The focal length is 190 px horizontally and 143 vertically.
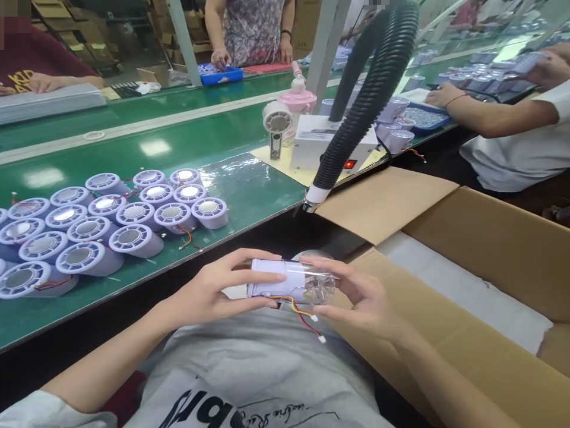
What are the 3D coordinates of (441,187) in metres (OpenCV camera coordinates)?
(0.375, -0.084, 0.521)

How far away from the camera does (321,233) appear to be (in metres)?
1.232

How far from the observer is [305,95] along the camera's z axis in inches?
17.83

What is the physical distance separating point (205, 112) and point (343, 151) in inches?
27.80

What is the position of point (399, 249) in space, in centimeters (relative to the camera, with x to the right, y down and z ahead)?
(38.3, 15.9, 70.3)

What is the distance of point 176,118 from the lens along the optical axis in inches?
24.56

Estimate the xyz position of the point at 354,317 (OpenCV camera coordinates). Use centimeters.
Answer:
(6.8, 14.0, 20.2)

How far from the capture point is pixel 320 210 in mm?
440

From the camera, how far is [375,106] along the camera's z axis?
0.181 metres

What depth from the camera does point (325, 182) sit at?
0.249 metres

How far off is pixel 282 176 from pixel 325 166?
21.6cm

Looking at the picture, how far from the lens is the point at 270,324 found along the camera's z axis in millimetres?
381

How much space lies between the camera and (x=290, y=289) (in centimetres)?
19.2

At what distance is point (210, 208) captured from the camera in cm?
29.4

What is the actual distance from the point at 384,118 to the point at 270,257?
1.862ft
